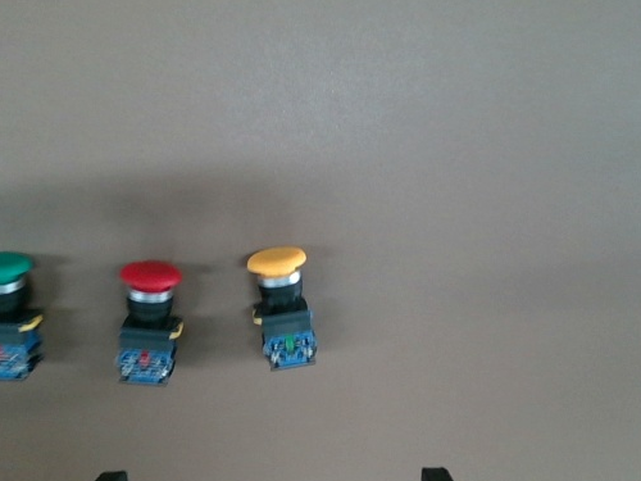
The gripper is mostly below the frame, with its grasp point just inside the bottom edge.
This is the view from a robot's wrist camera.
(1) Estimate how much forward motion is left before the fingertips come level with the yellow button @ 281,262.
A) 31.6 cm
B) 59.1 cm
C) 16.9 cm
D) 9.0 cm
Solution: C
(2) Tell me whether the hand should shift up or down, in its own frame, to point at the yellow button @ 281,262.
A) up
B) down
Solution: A
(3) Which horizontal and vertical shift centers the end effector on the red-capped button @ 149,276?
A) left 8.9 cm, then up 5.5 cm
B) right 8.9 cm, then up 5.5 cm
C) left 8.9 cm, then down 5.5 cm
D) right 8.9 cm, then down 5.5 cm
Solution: A
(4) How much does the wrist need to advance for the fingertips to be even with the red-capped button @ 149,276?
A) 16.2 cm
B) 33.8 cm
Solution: A
